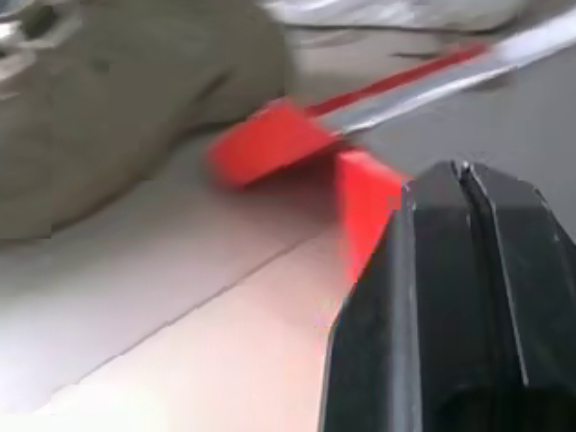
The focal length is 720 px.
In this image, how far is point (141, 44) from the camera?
37.5 cm

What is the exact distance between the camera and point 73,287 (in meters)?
0.335

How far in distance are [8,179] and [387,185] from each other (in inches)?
7.54

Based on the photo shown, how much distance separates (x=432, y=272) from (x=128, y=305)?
0.268 meters

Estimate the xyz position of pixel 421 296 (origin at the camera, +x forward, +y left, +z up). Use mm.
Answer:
(66, -12, -7)

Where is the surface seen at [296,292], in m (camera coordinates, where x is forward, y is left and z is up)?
(0.315, -0.004, -0.032)

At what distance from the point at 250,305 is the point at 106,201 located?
11.0cm

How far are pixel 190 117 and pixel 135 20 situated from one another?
0.203 feet

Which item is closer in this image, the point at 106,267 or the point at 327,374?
the point at 327,374

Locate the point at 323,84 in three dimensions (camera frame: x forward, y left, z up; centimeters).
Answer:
(47.4, -2.3, 8.7)

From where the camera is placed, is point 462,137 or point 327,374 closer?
point 327,374

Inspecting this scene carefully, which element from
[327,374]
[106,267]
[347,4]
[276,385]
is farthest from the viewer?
[347,4]

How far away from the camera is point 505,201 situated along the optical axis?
78 millimetres

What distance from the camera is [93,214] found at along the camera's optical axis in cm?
37.8

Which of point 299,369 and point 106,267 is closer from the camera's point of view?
point 299,369

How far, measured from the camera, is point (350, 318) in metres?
0.071

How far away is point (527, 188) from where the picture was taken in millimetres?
82

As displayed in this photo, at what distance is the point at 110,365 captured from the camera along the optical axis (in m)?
0.296

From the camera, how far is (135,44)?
1.226 feet

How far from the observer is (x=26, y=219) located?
0.351m

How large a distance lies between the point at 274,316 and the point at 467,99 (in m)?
0.119

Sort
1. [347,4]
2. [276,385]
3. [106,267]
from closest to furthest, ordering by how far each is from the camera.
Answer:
[276,385] → [106,267] → [347,4]

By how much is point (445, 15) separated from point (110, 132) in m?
0.266
